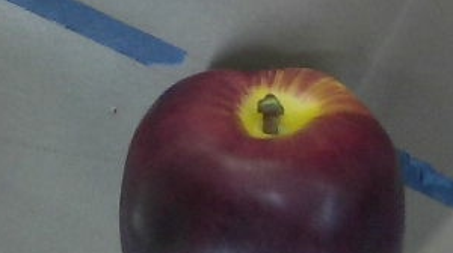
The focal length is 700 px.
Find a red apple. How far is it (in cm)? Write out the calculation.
Location: (261, 201)
Edge pixels: (121, 236), (400, 236)
Size in the image = 400 - 121 = 279 px
Physical size ≈ 6.8 cm
Depth = focal length × physical size / size in the image = 700 × 6.8 / 279 = 17.1 cm
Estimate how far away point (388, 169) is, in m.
0.172
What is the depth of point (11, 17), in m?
0.224
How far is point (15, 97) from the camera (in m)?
0.232
